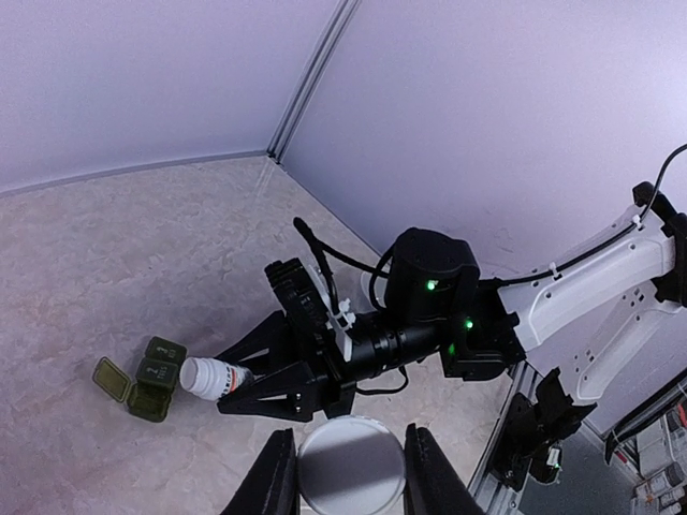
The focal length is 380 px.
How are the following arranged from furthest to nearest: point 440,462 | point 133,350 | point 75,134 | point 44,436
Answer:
point 75,134 > point 133,350 > point 44,436 > point 440,462

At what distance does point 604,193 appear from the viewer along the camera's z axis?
54.2 centimetres

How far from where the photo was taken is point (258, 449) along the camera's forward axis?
34.9 cm

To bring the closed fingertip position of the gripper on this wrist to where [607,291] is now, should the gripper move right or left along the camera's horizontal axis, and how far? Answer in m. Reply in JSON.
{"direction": "right", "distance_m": 0.231}

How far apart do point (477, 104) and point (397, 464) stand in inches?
26.68

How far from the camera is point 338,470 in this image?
8.4cm

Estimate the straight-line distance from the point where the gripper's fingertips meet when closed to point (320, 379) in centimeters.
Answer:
17.5

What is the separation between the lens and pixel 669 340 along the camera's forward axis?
20.23 inches

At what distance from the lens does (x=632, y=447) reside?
0.640 meters

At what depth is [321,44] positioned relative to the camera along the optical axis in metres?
0.741

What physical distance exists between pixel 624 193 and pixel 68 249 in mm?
849

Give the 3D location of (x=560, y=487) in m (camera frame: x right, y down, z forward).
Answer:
(0.353, 0.375, 0.470)

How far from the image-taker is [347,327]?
0.858ft

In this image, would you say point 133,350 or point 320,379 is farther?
point 133,350

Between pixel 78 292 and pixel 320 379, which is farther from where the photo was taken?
pixel 78 292

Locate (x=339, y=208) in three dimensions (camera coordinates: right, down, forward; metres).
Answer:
(-0.012, -0.113, 0.863)

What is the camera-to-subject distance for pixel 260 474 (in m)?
0.070

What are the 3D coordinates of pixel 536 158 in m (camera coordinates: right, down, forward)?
(0.338, -0.177, 0.598)

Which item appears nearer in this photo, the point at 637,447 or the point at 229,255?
the point at 229,255

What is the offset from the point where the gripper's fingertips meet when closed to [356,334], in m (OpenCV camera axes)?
(0.009, 0.011, 0.210)

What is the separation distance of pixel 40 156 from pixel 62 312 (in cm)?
28.1

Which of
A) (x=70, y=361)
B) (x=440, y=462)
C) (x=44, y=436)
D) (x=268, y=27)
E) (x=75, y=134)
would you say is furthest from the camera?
(x=268, y=27)

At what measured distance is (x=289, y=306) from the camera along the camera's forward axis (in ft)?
0.774

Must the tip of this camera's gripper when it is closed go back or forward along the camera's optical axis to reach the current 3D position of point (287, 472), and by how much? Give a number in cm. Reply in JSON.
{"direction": "back", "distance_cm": 1.7}

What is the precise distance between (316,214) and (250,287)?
0.272 meters

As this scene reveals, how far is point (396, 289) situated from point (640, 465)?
835mm

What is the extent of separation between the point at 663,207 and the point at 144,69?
27.52 inches
